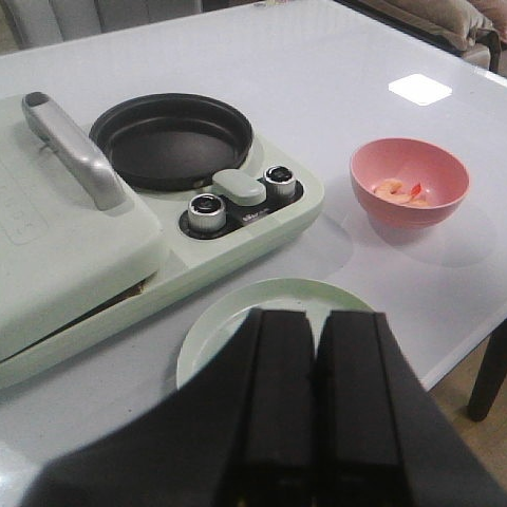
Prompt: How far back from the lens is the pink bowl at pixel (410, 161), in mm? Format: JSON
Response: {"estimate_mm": 632}

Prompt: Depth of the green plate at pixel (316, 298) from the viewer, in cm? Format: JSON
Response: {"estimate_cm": 49.0}

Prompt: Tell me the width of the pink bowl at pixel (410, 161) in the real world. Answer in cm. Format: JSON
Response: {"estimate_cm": 13.3}

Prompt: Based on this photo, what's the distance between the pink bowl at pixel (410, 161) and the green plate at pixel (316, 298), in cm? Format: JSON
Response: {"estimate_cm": 23.5}

